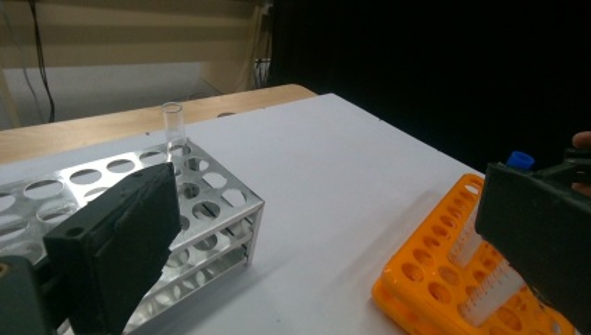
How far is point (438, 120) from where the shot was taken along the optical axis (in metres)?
1.115

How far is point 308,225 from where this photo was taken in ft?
1.043

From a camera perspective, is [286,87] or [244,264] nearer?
[244,264]

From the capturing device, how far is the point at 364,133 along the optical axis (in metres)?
0.526

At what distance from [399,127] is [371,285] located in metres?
1.068

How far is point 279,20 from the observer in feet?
4.638

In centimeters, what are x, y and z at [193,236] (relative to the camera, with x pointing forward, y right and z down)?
(18.4, -6.2, 4.2)

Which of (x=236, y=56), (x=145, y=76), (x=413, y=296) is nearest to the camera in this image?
(x=413, y=296)

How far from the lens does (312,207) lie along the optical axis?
34.2cm

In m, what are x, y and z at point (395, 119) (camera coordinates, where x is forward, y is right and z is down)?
(1.247, 0.412, -0.199)

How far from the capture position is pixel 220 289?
0.239 meters

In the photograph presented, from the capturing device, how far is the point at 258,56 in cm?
187.6

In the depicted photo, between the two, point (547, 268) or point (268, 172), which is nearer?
point (547, 268)

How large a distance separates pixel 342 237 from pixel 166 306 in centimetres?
17.5

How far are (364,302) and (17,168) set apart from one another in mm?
355

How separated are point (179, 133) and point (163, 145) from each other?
0.023 m

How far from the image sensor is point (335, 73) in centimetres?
143.6
